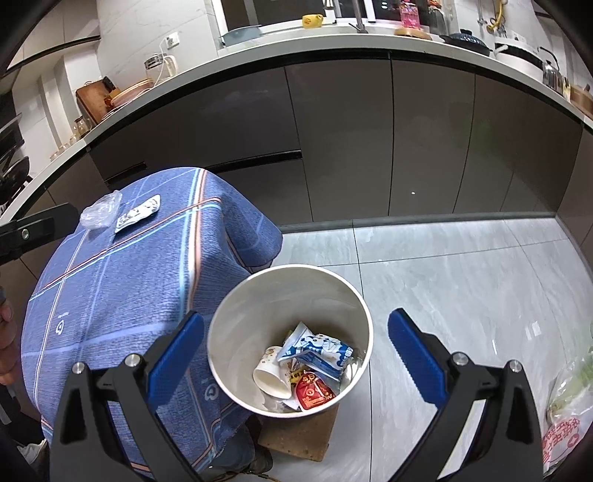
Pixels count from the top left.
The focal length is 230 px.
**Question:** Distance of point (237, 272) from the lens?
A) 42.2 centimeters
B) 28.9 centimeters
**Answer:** B) 28.9 centimeters

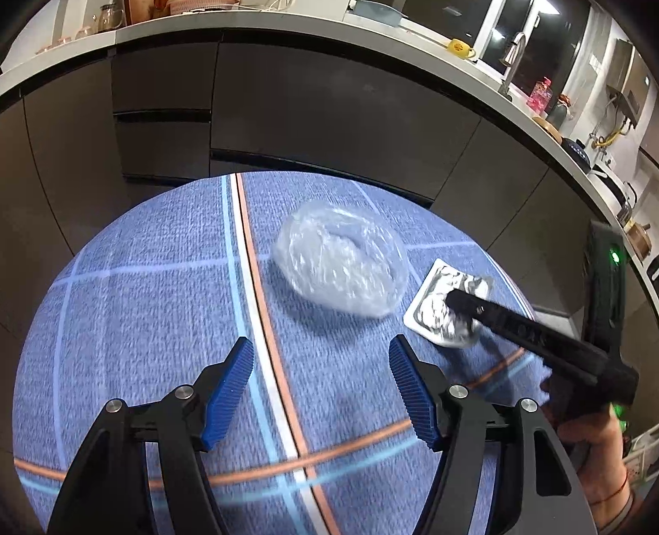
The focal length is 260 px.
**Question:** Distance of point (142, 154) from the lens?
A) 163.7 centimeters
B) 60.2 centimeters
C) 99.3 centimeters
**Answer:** B) 60.2 centimeters

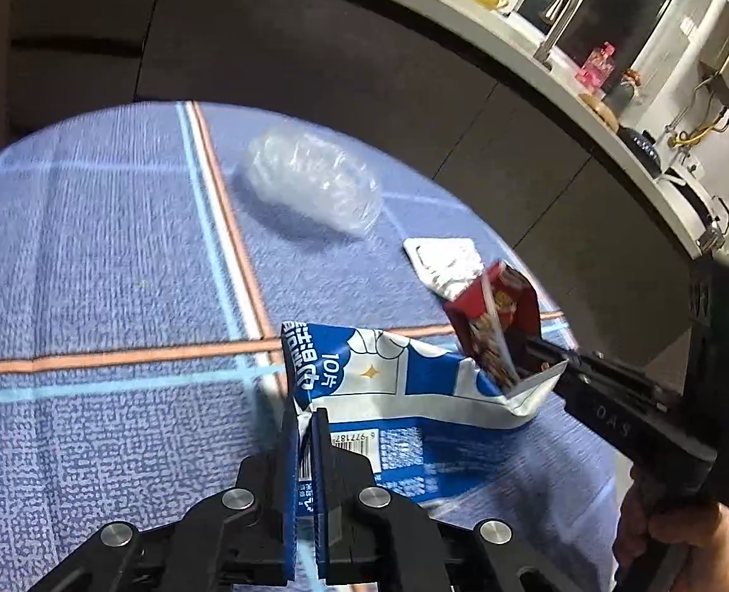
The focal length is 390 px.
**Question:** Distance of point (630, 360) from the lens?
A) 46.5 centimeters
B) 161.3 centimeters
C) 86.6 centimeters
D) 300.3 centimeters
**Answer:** B) 161.3 centimeters

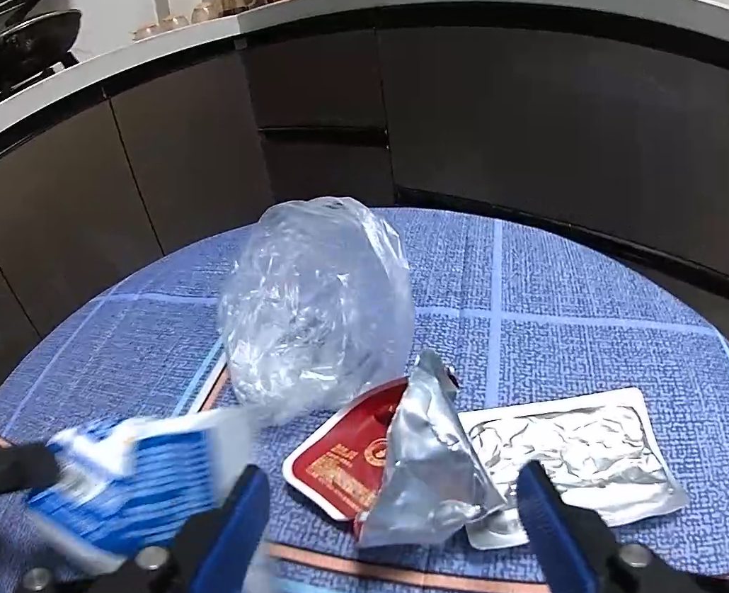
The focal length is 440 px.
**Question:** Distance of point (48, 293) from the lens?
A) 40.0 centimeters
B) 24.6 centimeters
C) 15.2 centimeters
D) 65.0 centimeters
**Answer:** D) 65.0 centimeters

